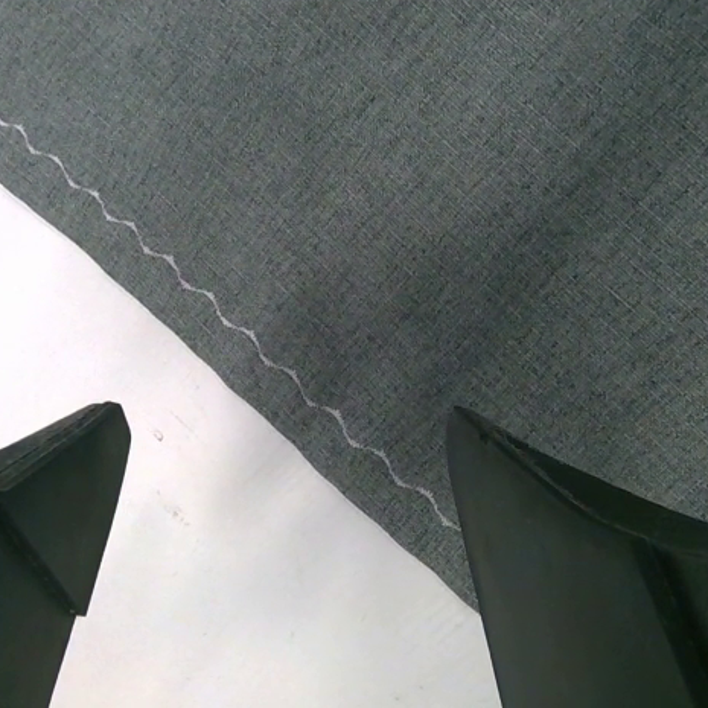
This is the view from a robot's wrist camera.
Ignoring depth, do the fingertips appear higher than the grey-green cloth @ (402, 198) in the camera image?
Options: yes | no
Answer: no
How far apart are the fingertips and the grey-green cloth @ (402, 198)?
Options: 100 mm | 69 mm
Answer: 100 mm
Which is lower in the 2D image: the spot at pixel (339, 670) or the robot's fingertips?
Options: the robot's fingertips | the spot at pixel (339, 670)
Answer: the spot at pixel (339, 670)
